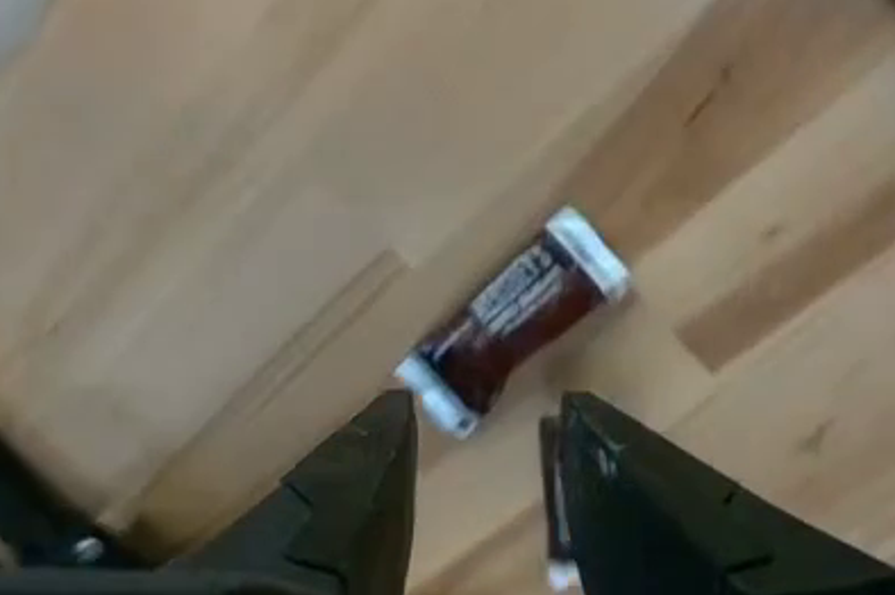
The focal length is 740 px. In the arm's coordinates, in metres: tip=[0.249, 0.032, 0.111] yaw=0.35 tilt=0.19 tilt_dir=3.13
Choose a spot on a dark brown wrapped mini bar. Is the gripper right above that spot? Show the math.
Dark brown wrapped mini bar: at (512, 325)
Going straight down, the gripper lands at: (535, 252)
Gap right in the image ≈ -0.008 m
Gap up in the image ≈ -0.024 m
Image right, in the arm's axes = (cos(yaw), sin(yaw)) = (cos(0.35), sin(0.35)) = (0.939, 0.343)
Image up, in the arm's axes = (-sin(yaw), cos(yaw)) = (-0.343, 0.939)
Move = gap right × image right + gap up × image up = -0.008 × (0.939, 0.343) + (-0.024) × (-0.343, 0.939) = (0.001, -0.025) m
Target = tip + move = (0.249, 0.032) + (0.001, -0.025) = (0.250, 0.007) m
Length of the move = √(0.001² + (-0.025)²) = 0.025 m
Lined up (within 0.02 m)? 0.025 ≥ 0.02, so no
